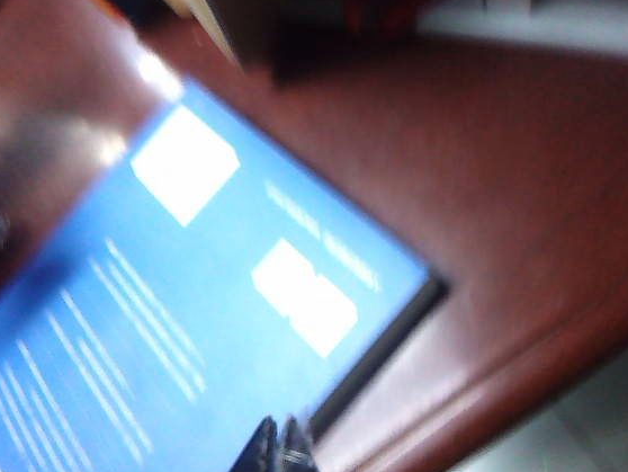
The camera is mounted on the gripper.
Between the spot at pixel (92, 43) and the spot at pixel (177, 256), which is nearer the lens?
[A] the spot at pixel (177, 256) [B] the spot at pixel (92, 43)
A
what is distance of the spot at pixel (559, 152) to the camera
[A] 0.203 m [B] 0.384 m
A
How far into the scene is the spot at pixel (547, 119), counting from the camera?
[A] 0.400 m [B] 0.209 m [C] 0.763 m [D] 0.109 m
B
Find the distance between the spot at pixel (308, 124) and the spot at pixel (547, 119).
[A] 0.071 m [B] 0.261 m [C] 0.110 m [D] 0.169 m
C
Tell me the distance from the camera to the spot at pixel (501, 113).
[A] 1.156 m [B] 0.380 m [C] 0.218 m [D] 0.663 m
C
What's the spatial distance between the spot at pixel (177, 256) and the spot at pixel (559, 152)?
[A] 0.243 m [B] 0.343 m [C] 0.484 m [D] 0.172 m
D
